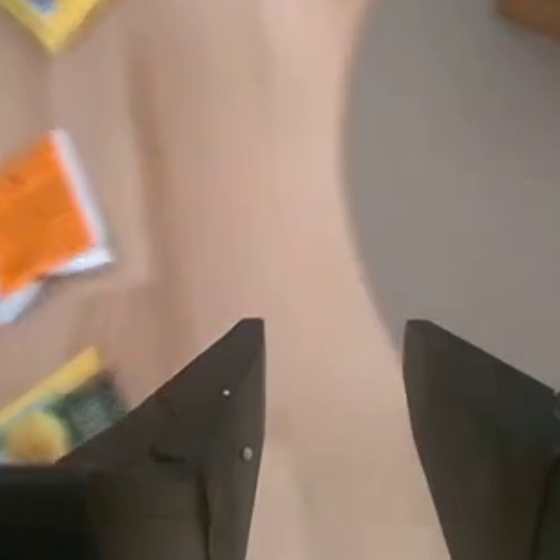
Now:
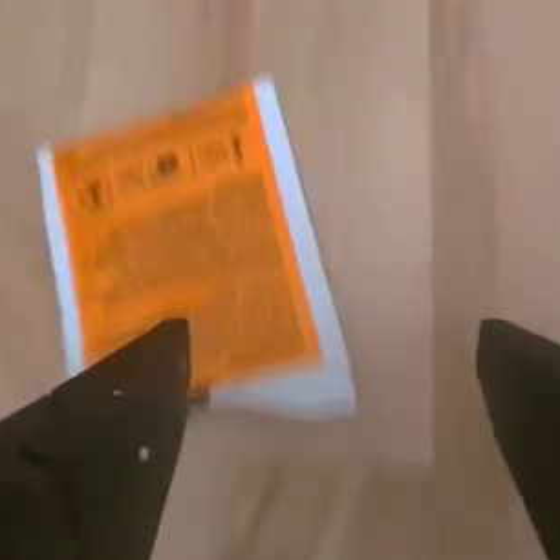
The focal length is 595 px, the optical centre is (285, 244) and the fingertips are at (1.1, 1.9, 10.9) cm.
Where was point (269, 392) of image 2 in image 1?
[76, 265]
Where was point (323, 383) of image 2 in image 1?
[98, 255]
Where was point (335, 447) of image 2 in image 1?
[113, 284]
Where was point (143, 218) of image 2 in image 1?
[9, 207]
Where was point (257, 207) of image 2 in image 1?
[58, 188]
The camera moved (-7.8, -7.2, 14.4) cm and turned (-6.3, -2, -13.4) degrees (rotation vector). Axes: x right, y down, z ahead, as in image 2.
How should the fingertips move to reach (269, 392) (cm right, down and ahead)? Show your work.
Same point in image 1: (76, 265)
Lens distortion: small
Without the rotation = (76, 265) rotated by (6.3, 2, 13.4) degrees = (106, 154)
Parallax in y = 154 - 392 = -238 px
Pixels from centre = 154 - 244 = -90 px
Depth = (focal length × move down - pixels from centre × move ahead) / parallax = (595 × (-7.2) - (-90) × 14.4) / (-238) = (-4284 - (-1296)) / (-238) = -2988 / (-238) = 12.6 cm
Right of the camera = (x - centre x) × depth / focal length = (269 - 285) × 12.6 / 595 = -0.3 cm
Down from the camera = (y - centre y) × depth / focal length = (392 - 244) × 12.6 / 595 = 3.1 cm
From the fingertips = (right, down, depth) - fingertips = (-0.3, 3.1, 12.6) - (1.1, 1.9, 10.9) = (-1.4, 1.2, 1.7) cm
Between the fingers? maybe
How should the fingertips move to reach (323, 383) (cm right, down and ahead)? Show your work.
Same point in image 1: (98, 255)
Lens distortion: small
Without the rotation = (98, 255) rotated by (6.3, 2, 13.4) degrees = (129, 149)
Parallax in y = 149 - 383 = -234 px
Pixels from centre = 149 - 244 = -95 px
Depth = (focal length × move down - pixels from centre × move ahead) / parallax = (595 × (-7.2) - (-95) × 14.4) / (-234) = (-4284 - (-1368)) / (-234) = -2916 / (-234) = 12.5 cm
Right of the camera = (x - centre x) × depth / focal length = (323 - 285) × 12.5 / 595 = 0.8 cm
Down from the camera = (y - centre y) × depth / focal length = (383 - 244) × 12.5 / 595 = 2.9 cm
From the fingertips = (right, down, depth) - fingertips = (0.8, 2.9, 12.5) - (1.1, 1.9, 10.9) = (-0.3, 1.0, 1.6) cm
Between the fingers? maybe
